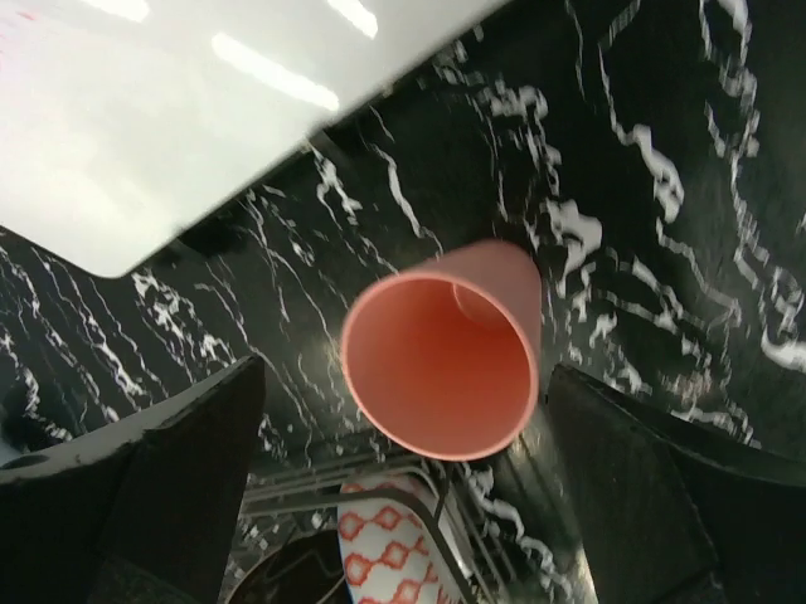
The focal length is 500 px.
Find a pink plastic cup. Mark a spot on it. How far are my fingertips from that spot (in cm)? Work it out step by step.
Where the fingertips would meet: at (402, 371), depth ≈ 14.9 cm
Pink plastic cup: at (441, 340), depth ≈ 29.0 cm
Forward = object depth - fingertip depth = 29.0 - 14.9 = 14.1 cm
Right of the fingertips ≈ 2.1 cm
Down from the fingertips ≈ 0.0 cm
Distance = sqrt(forward^2 + right^2 + down^2) = sqrt(14.1^2 + 2.1^2 + 0.0^2) = 14.3 cm
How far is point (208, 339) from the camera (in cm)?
43.0
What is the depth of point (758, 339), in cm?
27.5
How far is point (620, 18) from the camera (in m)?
0.251
